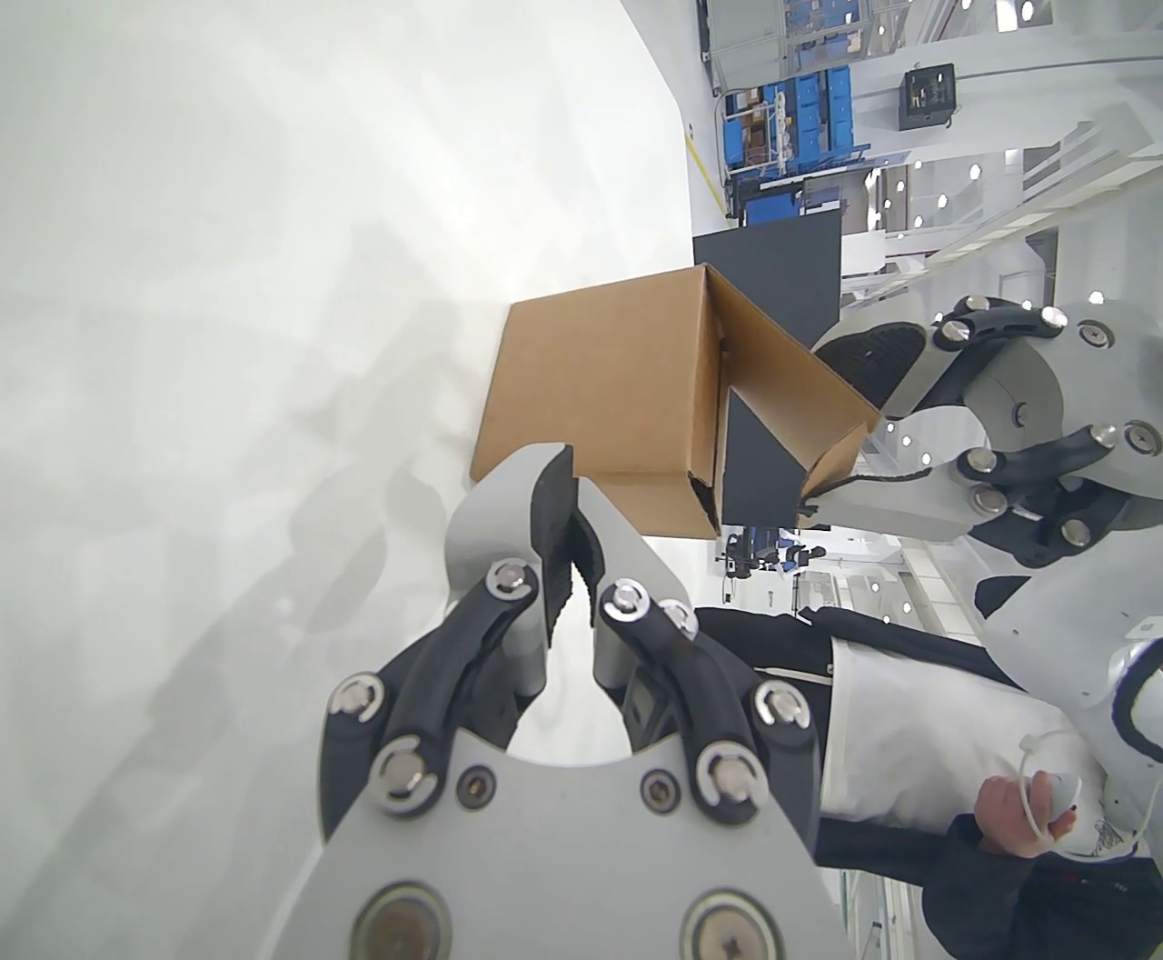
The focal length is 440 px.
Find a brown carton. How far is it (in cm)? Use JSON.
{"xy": [623, 371], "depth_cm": 16.4}
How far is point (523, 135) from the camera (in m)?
0.198
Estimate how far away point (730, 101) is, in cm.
512.1
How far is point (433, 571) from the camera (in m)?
0.151
